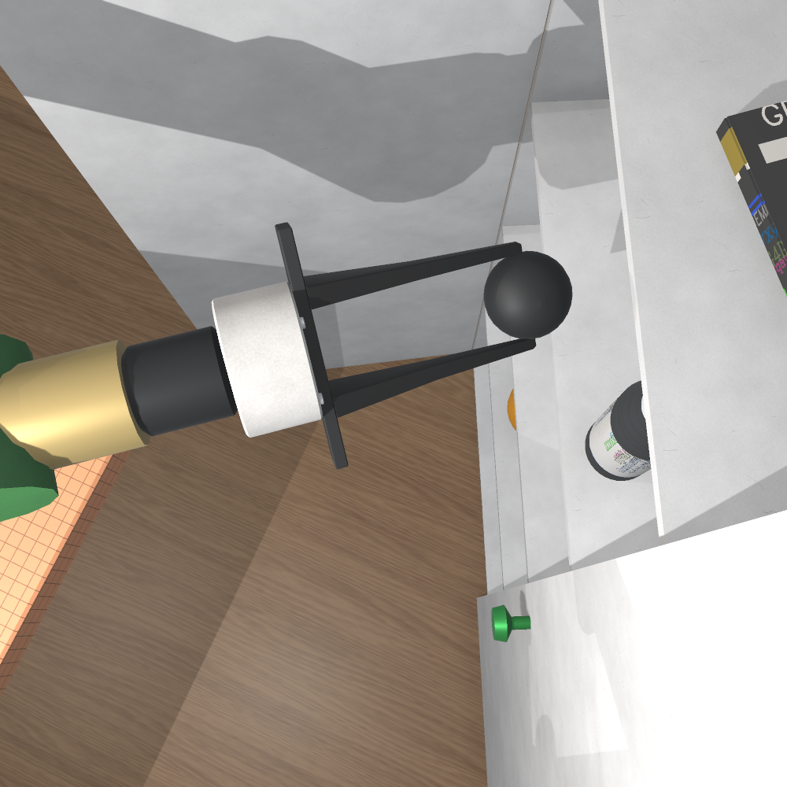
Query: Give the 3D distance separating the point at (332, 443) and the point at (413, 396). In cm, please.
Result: 86.5 cm.
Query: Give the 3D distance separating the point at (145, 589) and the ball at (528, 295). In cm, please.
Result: 96.0 cm.
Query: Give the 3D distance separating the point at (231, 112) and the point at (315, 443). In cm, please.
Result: 67.3 cm.
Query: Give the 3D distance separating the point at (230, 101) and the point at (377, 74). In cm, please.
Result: 10.6 cm.
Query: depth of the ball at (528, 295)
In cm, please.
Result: 36.8 cm.
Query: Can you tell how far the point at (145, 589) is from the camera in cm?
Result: 118.1 cm.
